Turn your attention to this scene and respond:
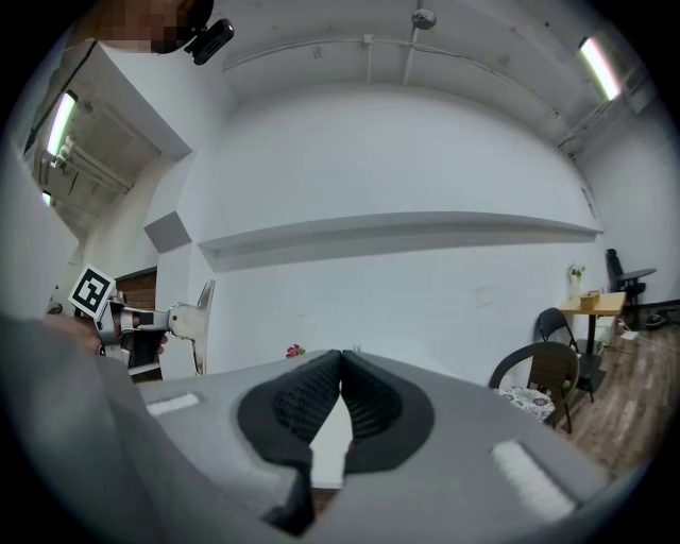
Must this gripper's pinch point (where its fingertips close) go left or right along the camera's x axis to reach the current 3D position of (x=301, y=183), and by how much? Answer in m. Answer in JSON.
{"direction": "left", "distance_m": 0.209}

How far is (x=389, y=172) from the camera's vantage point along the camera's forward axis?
0.773 metres

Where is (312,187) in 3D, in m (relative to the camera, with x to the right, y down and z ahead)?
(-0.149, -0.434, 0.772)

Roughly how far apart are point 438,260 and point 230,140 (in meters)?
1.774

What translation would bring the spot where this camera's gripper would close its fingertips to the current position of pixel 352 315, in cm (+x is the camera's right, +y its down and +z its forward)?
(6.2, 17.6, 70.6)

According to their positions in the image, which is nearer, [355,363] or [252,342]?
[355,363]

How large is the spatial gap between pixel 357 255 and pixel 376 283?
0.597ft

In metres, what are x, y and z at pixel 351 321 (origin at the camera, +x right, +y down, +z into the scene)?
(0.049, 0.261, 0.806)

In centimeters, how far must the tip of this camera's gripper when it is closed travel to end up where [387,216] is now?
76.3

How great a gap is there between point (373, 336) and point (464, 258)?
2.357ft

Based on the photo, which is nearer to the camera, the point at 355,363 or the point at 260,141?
the point at 355,363

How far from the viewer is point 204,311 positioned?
23.3 centimetres

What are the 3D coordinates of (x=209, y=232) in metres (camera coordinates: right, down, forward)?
(-0.761, -0.225, 0.762)

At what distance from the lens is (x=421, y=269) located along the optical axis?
2.754 ft

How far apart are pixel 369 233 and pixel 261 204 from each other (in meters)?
0.611

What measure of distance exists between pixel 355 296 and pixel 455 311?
58.1cm

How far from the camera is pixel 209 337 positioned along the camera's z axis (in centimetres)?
81.2

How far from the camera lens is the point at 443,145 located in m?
0.815

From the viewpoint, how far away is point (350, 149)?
82.0 cm

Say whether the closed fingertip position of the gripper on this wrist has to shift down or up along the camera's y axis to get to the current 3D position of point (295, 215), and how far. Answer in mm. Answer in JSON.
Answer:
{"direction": "up", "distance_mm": 326}

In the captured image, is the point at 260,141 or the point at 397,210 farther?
the point at 260,141

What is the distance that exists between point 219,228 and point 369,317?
95.8 centimetres

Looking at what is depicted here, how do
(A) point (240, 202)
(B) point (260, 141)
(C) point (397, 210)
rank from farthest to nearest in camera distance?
(B) point (260, 141), (A) point (240, 202), (C) point (397, 210)

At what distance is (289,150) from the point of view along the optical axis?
845mm

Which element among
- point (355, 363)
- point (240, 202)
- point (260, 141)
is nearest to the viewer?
point (355, 363)

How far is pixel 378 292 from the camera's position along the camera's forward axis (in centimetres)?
82.8

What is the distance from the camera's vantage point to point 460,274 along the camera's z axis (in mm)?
821
